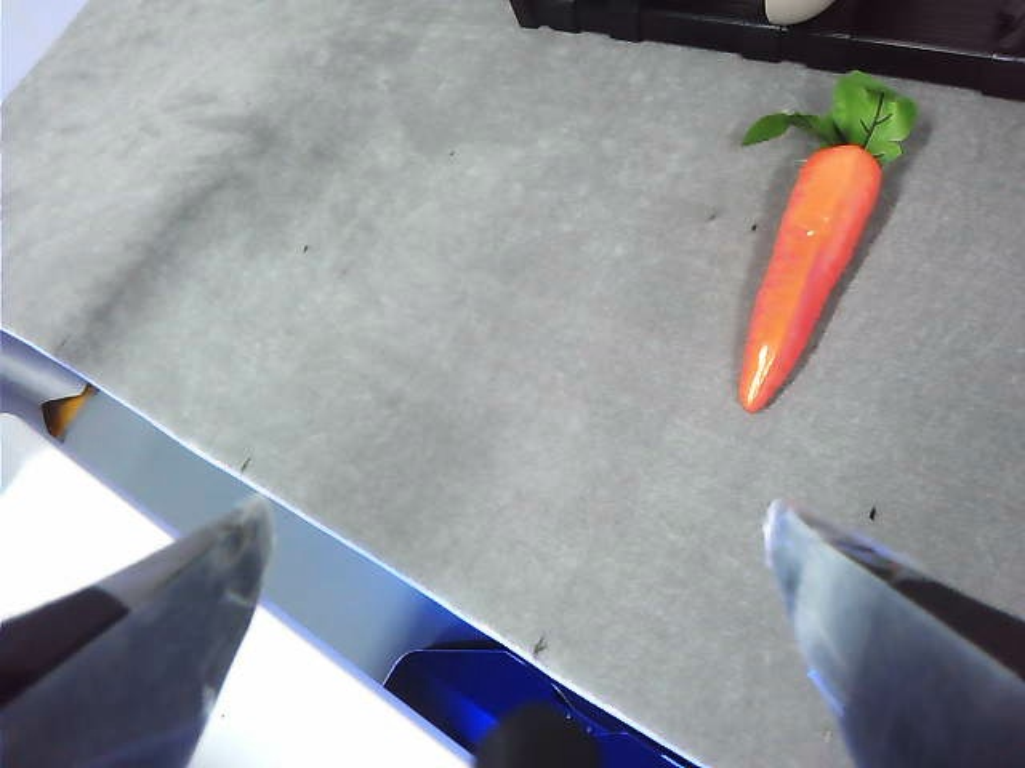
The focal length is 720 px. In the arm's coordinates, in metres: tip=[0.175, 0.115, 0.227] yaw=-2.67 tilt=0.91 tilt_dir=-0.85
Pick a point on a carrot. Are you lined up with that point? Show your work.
Carrot: at (809, 272)
Going straight down, the gripper lands at: (665, 673)
Offset right in the picture ≈ 0.087 m
Offset up in the picture ≈ 0.172 m
Picture right, in the arm's axes = (cos(yaw), sin(yaw)) = (cos(-2.67), sin(-2.67)) = (-0.891, -0.454)
Picture up, in the arm's axes = (-sin(yaw), cos(yaw)) = (0.454, -0.891)
Move = offset right × picture right + offset up × picture up = 0.087 × (-0.891, -0.454) + 0.172 × (0.454, -0.891) = (0.001, -0.193) m
Goal = tip + move = (0.175, 0.115) + (0.001, -0.193) = (0.176, -0.078) m
Distance to move = √(0.001² + (-0.193)²) = 0.193 m
Lined up (within 0.02 m)? 0.193 ≥ 0.02, so no
